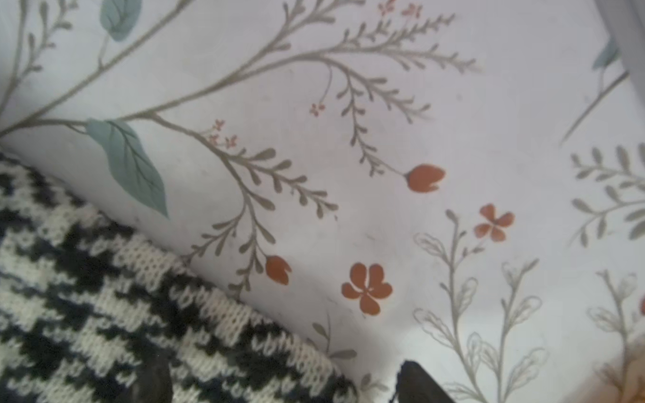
<question>Checking: how far is the surface at (24, 79) from my camera right now? In centimetres, please. Round it. Just the number.</question>
<answer>10</answer>
<question>I'd like the distance from the camera to the surface at (438, 139). In centimetres, please. Round it. Just the number.</question>
<answer>11</answer>
<question>If you stretched a string from the surface at (24, 79) straight to the surface at (438, 139), how long would it be? In centimetres, please. Round it. Just the number.</question>
<answer>14</answer>
<question>Estimate the true distance between the surface at (34, 97) and the surface at (301, 331). In centimetres, please. Round it. Just the number.</question>
<answer>12</answer>
<question>Tell me the distance between the camera and the surface at (301, 331). In centimetres, please. Round it. Just the number.</question>
<answer>11</answer>
<question>Is the camera more than 20cm away from the surface at (439, 59)? (Y/N)</question>
<answer>N.</answer>
